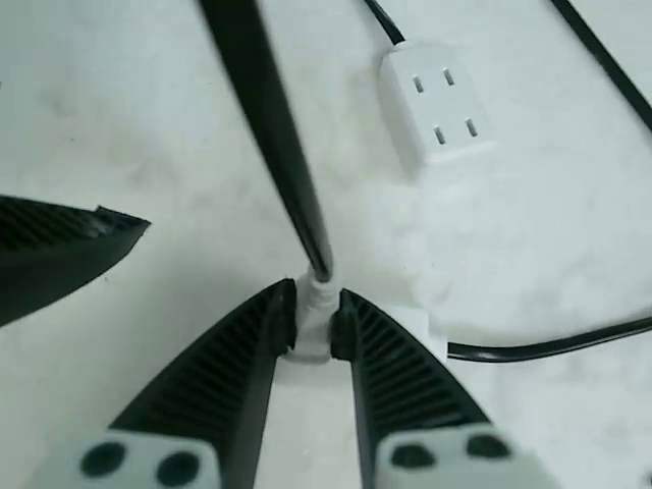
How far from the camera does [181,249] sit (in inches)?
6.05

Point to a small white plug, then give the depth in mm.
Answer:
[314, 330], 124 mm

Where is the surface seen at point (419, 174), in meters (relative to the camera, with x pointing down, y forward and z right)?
(-0.023, 0.163, 0.035)

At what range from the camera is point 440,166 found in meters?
0.160

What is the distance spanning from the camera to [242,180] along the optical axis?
162mm

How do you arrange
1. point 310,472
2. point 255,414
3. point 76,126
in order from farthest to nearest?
point 76,126
point 310,472
point 255,414

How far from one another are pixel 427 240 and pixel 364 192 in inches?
1.10

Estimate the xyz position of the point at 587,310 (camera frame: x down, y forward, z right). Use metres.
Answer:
(0.024, 0.157, 0.090)

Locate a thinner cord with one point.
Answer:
(540,347)

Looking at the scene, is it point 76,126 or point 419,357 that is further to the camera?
point 76,126

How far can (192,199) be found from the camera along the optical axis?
158 millimetres

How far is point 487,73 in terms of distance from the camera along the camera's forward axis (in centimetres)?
17.7

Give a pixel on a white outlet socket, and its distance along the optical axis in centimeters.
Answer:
(432, 102), 16.5 centimeters

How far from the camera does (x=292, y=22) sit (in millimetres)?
181

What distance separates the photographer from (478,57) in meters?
0.178

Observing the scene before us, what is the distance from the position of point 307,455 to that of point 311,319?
0.048 metres

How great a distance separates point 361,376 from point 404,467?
27 millimetres

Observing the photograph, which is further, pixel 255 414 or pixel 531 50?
pixel 531 50

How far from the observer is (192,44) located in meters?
0.175

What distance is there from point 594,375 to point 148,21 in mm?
201
